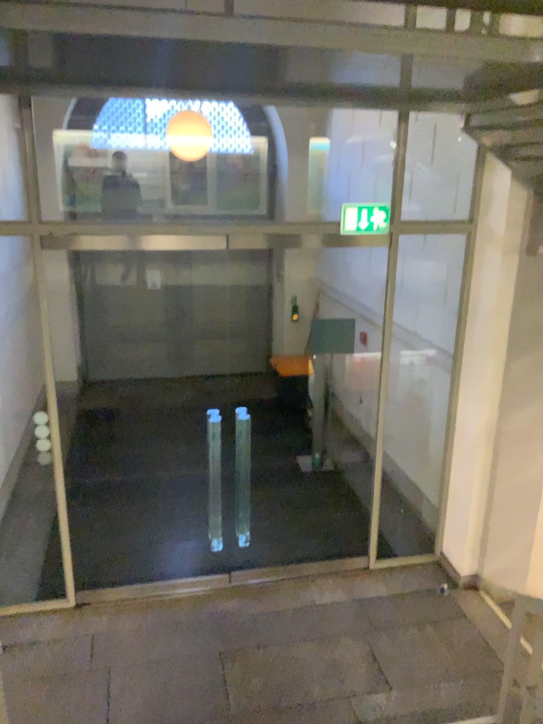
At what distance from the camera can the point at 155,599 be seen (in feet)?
16.0

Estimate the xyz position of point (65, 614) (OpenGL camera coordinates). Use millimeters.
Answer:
(-1593, -2015, -4703)

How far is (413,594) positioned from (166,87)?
419 cm

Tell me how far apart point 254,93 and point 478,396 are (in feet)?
9.35

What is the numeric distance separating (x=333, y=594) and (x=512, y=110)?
378 cm

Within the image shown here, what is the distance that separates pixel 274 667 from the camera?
14.0 feet

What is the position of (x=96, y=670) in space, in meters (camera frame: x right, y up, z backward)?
(-1.20, -2.19, -4.19)

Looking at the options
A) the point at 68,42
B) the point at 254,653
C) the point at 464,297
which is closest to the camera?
the point at 68,42

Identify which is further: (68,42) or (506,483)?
(506,483)

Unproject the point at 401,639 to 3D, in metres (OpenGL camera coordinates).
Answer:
(0.98, -2.12, -4.52)

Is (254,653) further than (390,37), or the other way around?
(254,653)

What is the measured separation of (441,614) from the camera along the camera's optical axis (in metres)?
4.77

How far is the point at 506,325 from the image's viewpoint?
4.48 metres

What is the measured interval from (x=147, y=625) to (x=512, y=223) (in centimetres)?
400

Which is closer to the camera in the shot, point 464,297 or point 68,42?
point 68,42

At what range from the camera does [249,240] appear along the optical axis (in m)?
4.48

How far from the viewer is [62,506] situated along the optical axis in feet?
15.1

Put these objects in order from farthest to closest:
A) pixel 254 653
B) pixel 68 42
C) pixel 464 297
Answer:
pixel 464 297 > pixel 254 653 > pixel 68 42

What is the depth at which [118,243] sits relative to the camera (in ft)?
13.9

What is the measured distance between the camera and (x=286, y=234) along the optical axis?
4.54 m

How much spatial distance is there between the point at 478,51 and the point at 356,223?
2.08m

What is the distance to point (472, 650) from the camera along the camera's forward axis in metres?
4.41

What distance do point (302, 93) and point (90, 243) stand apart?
6.20 feet
